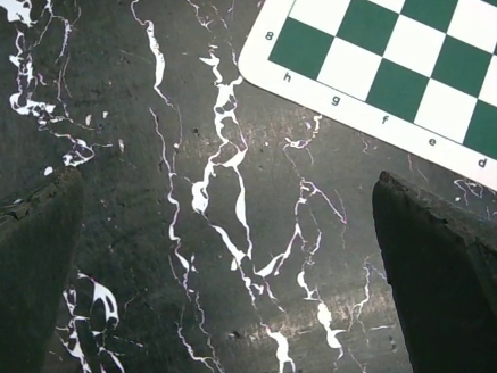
fingertips to the board at pixel [489, 19] under 49 centimetres? yes
